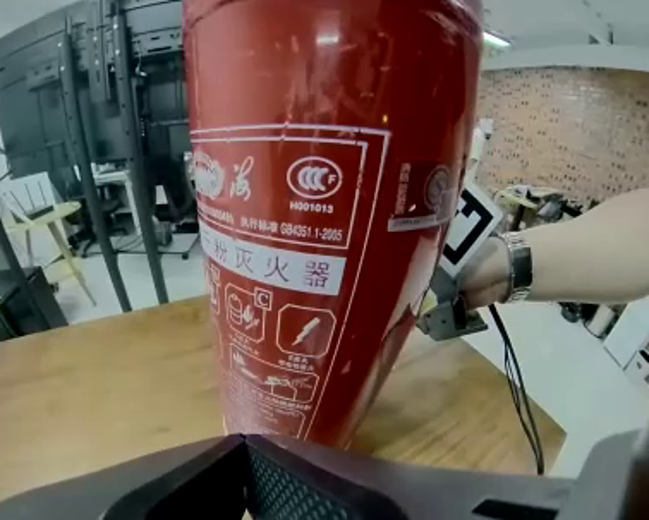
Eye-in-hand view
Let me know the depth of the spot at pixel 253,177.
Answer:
Approximately 79 mm.
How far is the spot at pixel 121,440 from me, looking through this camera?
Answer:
Approximately 204 mm.
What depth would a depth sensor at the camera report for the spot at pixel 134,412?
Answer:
Approximately 242 mm.
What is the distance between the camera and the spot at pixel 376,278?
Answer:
Approximately 95 mm.
